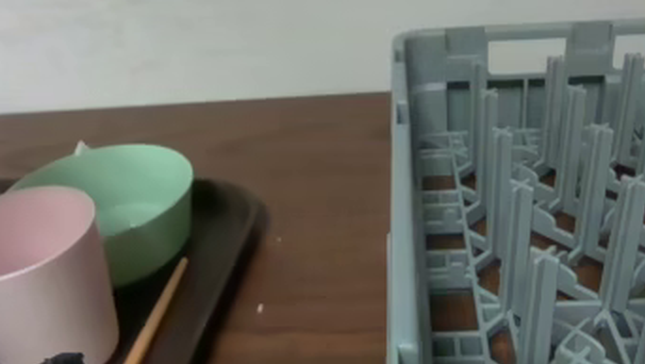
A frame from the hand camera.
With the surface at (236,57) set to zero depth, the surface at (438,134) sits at -14 centimeters.
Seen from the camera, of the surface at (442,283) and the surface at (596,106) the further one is the surface at (596,106).
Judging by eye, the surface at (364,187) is 46 centimeters from the camera.
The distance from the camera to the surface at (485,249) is 38 centimeters.
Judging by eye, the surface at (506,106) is 47 centimeters from the camera.
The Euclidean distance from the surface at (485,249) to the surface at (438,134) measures 13 centimeters.
